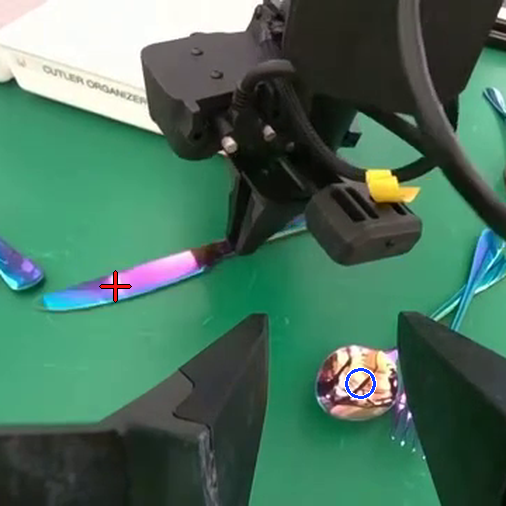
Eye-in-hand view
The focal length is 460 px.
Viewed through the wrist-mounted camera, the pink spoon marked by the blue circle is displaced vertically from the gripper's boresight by 9 cm down.
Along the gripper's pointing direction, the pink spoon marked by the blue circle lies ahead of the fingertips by 11 cm.
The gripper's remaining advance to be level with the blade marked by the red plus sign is 16 cm.
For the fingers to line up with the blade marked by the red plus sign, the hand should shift 12 cm to the left.
